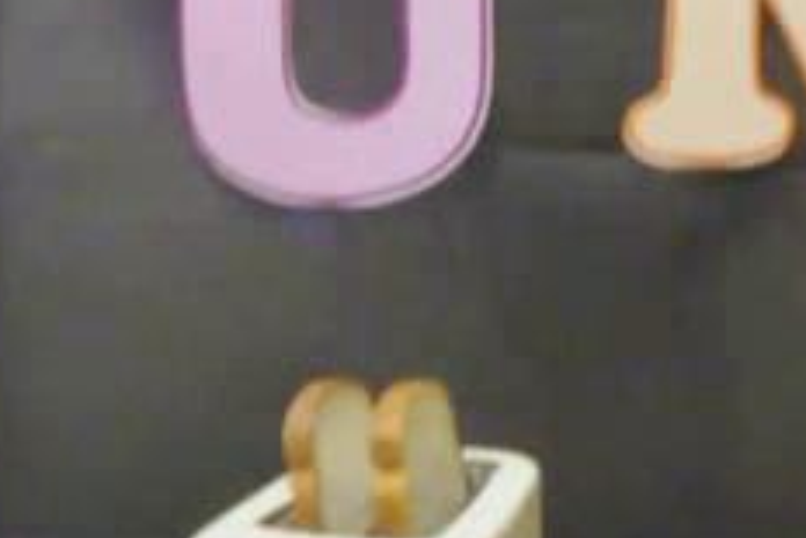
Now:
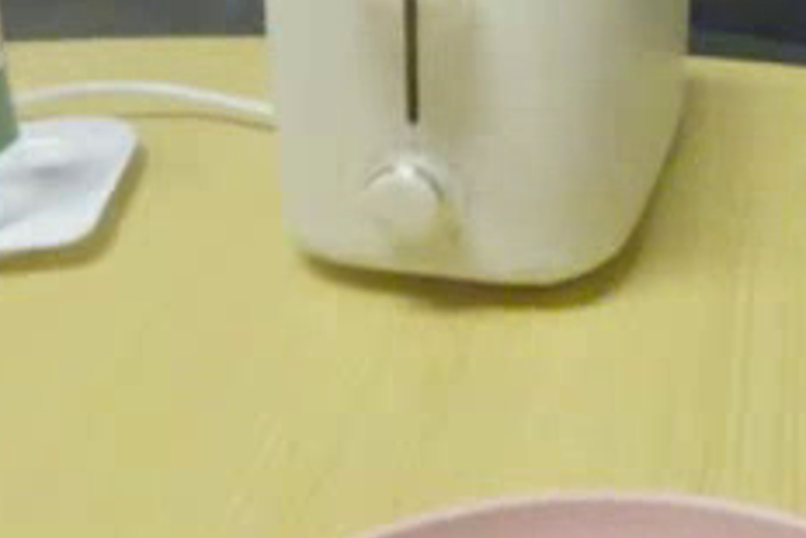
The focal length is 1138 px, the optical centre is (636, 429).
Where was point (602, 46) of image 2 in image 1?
out of view
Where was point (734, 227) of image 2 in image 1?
out of view
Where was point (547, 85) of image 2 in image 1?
out of view
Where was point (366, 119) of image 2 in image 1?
out of view
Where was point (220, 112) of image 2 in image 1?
out of view
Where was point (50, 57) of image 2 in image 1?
out of view
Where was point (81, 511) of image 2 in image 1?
out of view
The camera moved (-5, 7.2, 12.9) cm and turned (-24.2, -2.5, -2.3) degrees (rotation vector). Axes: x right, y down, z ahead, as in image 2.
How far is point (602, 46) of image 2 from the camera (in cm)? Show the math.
Same point in image 1: out of view, so can't triangulate
Depth ≈ 34.8 cm
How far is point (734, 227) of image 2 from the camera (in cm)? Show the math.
Same point in image 1: out of view, so can't triangulate
Depth ≈ 45.4 cm
